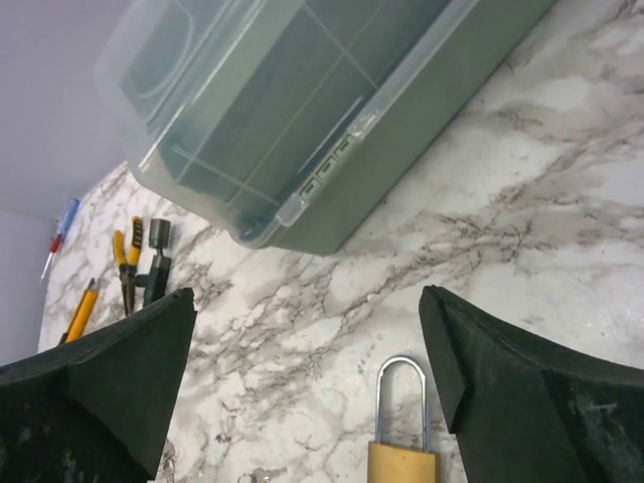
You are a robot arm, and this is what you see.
> Which direction and how far sideways to align the fingertips with the brass padlock? Roughly is fine.
right 6 centimetres
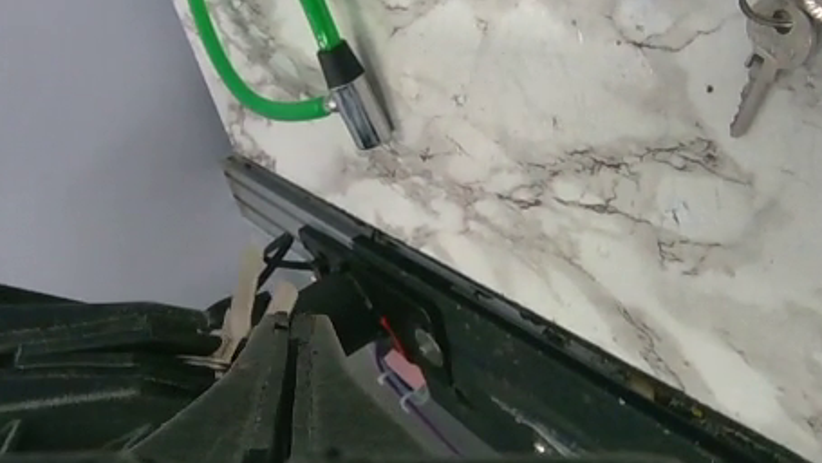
> Which direction and how far sideways to align the fingertips with the small silver key at [781, 47]? Roughly is fine.
right 12 centimetres
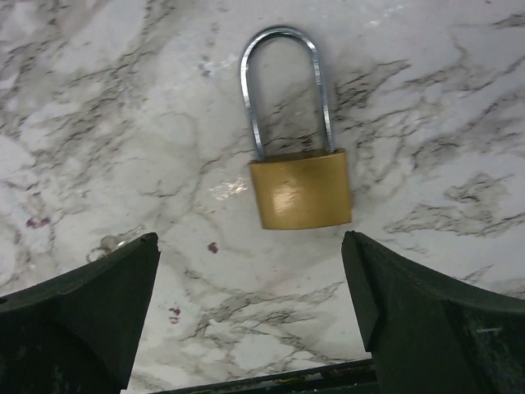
> Which direction and how far sideways to align the fingertips with the padlock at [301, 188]? Roughly is fine.
right 3 centimetres
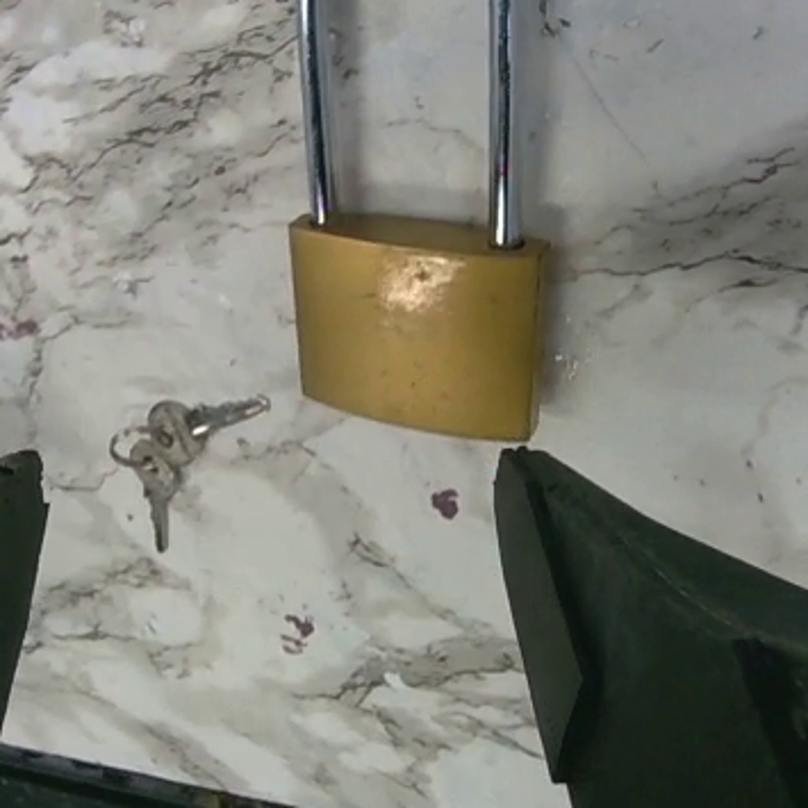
> Which direction and how far sideways to align the fingertips with the padlock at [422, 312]? Roughly is fine.
right 3 centimetres
